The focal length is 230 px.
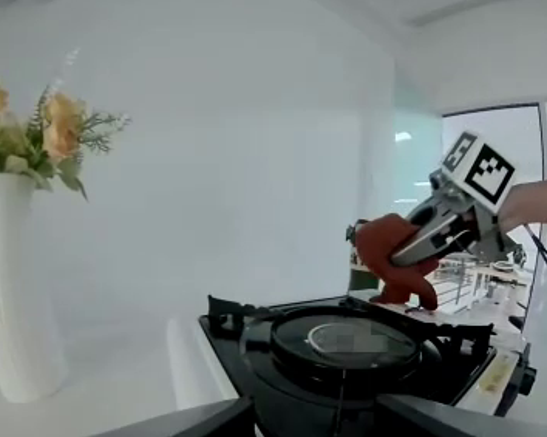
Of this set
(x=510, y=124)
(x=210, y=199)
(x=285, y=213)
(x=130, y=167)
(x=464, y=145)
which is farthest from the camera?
(x=510, y=124)

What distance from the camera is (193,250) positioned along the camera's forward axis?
0.86m

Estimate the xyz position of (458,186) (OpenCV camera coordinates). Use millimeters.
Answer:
(196, -47, 212)

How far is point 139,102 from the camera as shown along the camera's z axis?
773 millimetres

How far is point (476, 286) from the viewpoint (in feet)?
9.06

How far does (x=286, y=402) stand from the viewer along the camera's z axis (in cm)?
9.8

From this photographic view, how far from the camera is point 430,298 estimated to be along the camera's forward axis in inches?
9.90

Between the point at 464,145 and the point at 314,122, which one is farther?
the point at 314,122

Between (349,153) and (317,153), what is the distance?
0.731 feet

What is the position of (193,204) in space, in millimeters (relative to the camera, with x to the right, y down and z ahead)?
(-286, -55, 863)

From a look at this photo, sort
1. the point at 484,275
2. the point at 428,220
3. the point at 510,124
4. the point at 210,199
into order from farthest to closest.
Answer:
the point at 484,275, the point at 510,124, the point at 210,199, the point at 428,220

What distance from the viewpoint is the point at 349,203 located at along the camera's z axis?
1.25 metres

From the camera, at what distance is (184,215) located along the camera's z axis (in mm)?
829

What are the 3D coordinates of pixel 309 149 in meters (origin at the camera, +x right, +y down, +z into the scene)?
(0.166, -0.337, 1.135)

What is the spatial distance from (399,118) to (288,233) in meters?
1.24

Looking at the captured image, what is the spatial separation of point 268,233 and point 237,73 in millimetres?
682

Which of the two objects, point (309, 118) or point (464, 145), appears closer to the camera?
point (464, 145)

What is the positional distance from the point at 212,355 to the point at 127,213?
720mm

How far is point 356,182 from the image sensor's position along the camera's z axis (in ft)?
4.20

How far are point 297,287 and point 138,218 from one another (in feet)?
2.38

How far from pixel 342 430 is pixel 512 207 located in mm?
313

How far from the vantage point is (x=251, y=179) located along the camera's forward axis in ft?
3.24

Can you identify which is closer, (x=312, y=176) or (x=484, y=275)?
(x=312, y=176)
